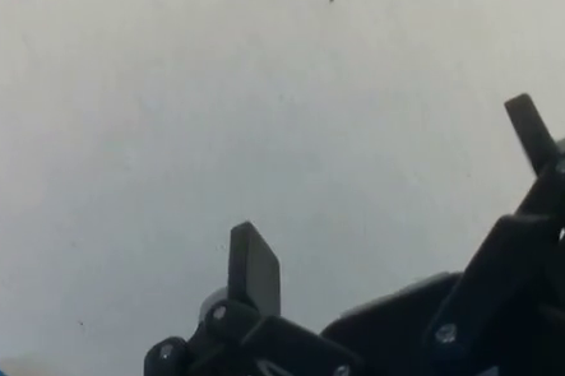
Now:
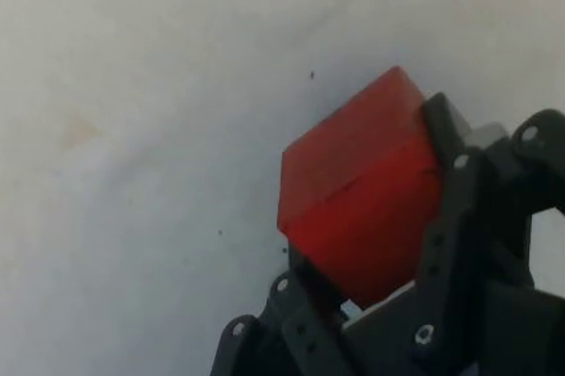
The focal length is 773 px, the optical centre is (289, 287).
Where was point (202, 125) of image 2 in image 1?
out of view
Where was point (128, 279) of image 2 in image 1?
[197, 0]
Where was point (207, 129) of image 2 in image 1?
out of view
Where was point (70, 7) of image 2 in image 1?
out of view
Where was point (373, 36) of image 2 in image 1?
out of view
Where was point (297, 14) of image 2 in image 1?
out of view
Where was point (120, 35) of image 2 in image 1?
out of view
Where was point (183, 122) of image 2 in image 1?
out of view
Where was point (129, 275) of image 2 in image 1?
out of view
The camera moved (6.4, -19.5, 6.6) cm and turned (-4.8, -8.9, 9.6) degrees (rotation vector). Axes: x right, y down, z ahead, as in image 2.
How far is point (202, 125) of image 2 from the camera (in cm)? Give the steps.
In image 1: out of view, so can't triangulate
Depth ~ 32.4 cm
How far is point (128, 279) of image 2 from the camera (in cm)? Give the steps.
In image 1: (197, 0)
Lens distortion: small
Corrected for the turn = (197, 0) rotated by (4.8, 8.9, -9.6) degrees = (263, -62)
Parallax in y = -62 - 279 = -341 px
Pixels from centre = -62 - 287 = -349 px
Depth = (focal length * move down - pixels from centre * move ahead) / parallax = (773 * (-19.5) - (-349) * 6.6) / (-341) = (-15073.5 - (-2303.4)) / (-341) = -12770.1 / (-341) = 37.4 cm
